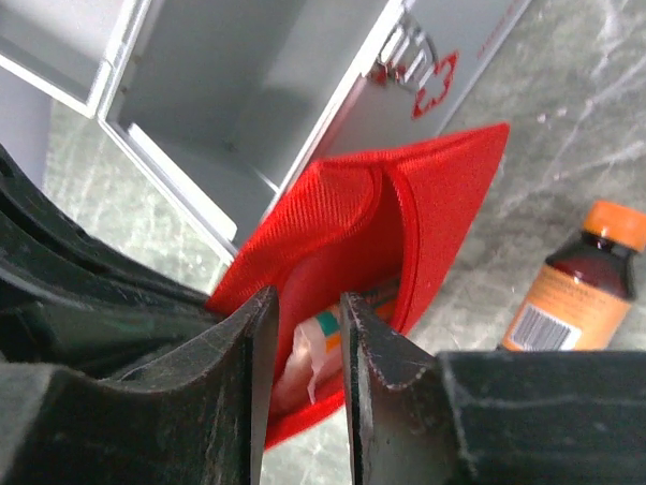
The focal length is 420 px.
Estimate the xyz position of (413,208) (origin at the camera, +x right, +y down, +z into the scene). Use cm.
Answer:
(3.0, -1.1, 13.8)

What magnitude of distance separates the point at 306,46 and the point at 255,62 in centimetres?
4.1

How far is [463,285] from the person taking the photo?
0.876ft

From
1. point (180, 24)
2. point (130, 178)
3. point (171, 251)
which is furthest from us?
point (130, 178)

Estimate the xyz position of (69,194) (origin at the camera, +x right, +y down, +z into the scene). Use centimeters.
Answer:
(-31.3, -5.9, 51.9)

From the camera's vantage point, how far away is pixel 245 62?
0.323 metres

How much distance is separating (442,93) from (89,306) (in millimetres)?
206

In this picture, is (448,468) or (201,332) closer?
(448,468)

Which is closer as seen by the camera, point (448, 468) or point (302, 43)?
point (448, 468)

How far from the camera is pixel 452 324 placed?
0.271 m

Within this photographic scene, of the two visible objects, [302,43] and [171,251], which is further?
[171,251]

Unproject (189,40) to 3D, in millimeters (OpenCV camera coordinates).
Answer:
(-89, -134, 280)

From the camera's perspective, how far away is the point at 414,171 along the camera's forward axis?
137 mm

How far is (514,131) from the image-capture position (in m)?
0.251

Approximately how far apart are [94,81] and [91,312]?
223 mm

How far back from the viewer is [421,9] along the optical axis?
0.564ft

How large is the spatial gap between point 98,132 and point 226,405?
1.645 ft

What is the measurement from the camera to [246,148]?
0.358 meters

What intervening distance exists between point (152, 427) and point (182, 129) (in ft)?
1.000

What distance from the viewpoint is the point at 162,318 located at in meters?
0.147

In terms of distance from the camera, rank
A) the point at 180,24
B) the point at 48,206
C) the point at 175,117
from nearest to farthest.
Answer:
the point at 48,206
the point at 180,24
the point at 175,117

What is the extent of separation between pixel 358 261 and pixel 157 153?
0.156 metres

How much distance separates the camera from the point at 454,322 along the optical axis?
270mm
